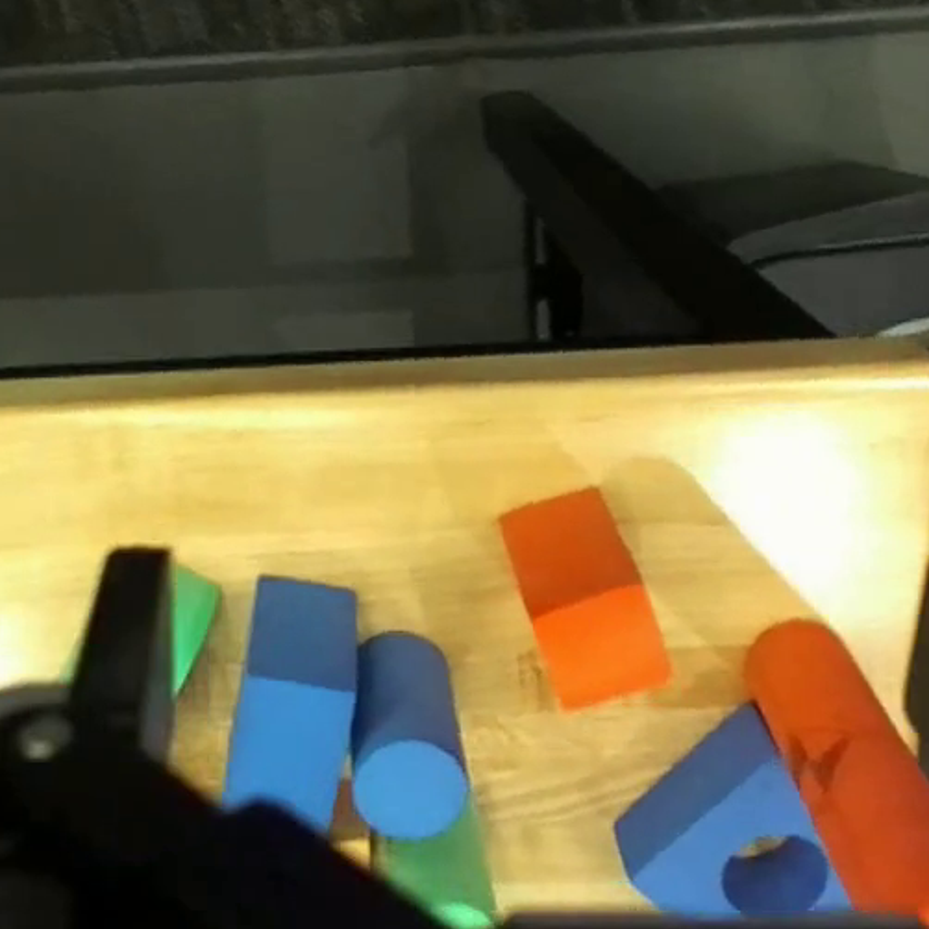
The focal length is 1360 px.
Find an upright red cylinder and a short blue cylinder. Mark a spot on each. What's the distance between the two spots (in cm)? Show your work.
Upright red cylinder: at (881, 796), depth ~ 40.2 cm
Short blue cylinder: at (404, 730), depth ~ 44.1 cm
Difference in the image plane ~ 13.9 cm
Depth difference = 44.1 - 40.2 = 3.9 cm
Distance = sqrt(difference in the image plane**2 + depth difference**2) = sqrt(13.9**2 + 3.9**2) = 14.4 cm
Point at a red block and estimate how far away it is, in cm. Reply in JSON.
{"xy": [589, 600], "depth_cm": 41.5}
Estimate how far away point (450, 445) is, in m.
0.479
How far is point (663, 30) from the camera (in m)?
1.345
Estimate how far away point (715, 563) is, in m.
0.491
